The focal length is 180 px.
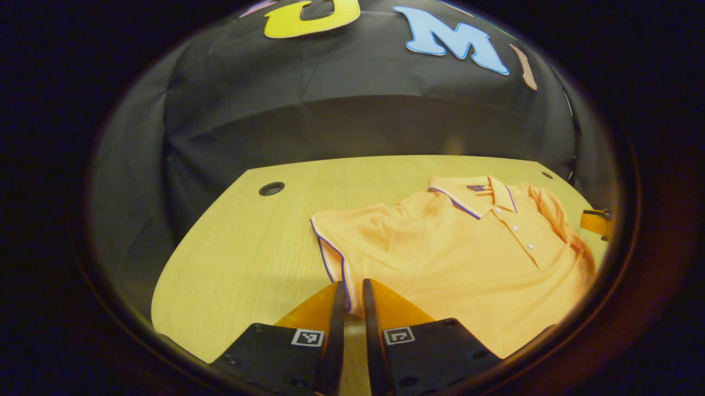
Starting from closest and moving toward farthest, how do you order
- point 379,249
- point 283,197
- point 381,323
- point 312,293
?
point 381,323, point 312,293, point 379,249, point 283,197

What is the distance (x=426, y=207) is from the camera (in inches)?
10.36

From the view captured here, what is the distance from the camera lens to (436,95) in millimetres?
384

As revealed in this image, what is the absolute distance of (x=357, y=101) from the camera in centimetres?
40.8

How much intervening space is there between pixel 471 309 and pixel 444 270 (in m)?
0.063

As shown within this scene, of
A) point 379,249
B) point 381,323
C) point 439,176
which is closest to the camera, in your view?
point 381,323

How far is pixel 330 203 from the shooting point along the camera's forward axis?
0.956 ft

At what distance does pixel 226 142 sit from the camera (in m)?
0.466

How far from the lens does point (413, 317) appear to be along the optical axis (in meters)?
0.073

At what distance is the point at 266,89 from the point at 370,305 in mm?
602

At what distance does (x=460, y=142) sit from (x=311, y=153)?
487 mm

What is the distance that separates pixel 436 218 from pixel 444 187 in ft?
0.369

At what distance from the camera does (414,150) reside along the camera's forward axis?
1.637ft

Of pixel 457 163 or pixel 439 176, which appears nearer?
pixel 439 176

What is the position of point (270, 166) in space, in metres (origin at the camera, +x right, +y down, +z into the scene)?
(-0.245, -0.122, 0.482)

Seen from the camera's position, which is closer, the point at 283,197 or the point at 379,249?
the point at 379,249

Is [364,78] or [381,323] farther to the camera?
[364,78]

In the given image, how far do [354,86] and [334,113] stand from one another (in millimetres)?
110

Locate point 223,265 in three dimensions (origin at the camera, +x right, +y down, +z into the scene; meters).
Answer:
(-0.166, 0.094, 0.170)

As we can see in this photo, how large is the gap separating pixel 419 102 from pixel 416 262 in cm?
47.4

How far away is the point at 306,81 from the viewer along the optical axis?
376 mm

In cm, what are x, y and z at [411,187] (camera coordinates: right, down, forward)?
(11.6, -3.2, 32.6)

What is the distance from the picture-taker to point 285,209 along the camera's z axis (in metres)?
0.281
